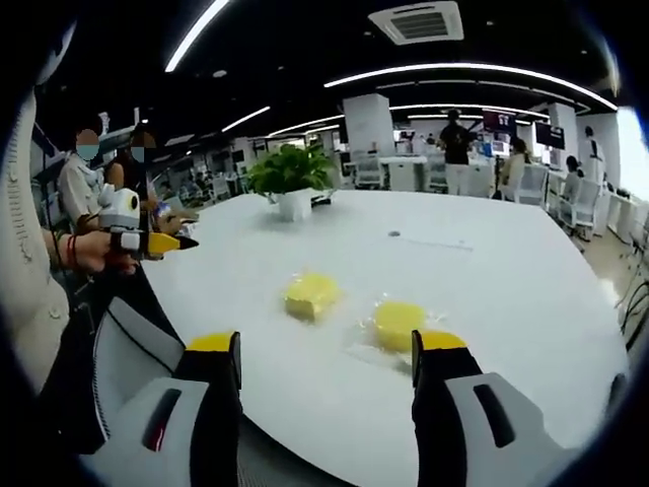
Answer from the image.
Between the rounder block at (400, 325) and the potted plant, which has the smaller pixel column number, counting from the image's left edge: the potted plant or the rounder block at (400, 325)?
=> the potted plant
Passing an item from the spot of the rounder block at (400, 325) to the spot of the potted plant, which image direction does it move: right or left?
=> left
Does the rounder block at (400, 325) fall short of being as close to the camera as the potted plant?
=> no
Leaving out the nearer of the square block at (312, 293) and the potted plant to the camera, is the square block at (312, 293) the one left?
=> no
